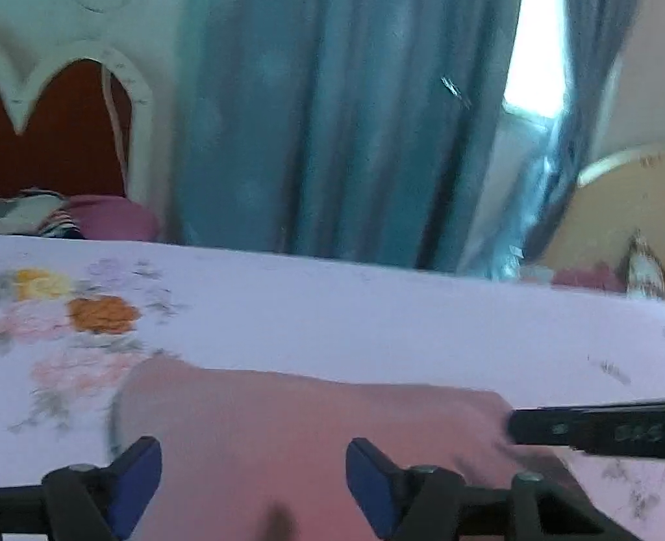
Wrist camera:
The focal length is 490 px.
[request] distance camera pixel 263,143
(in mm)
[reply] Roughly 1189 mm from the viewpoint.
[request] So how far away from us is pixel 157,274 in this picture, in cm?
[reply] Its depth is about 43.0 cm.
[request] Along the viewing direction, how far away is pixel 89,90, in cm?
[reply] The depth is 107.7 cm.
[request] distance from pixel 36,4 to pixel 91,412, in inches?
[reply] Around 49.5 in.
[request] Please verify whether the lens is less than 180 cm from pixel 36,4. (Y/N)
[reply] Y
